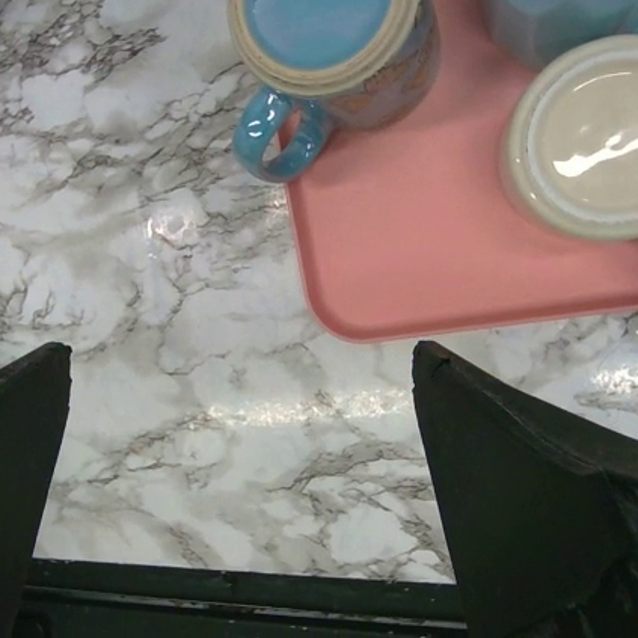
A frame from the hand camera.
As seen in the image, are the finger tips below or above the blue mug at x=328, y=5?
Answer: below
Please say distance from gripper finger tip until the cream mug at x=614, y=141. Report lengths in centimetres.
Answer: 18.8
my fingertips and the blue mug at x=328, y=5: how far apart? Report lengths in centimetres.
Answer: 16.4
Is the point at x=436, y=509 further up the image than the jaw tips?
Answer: no
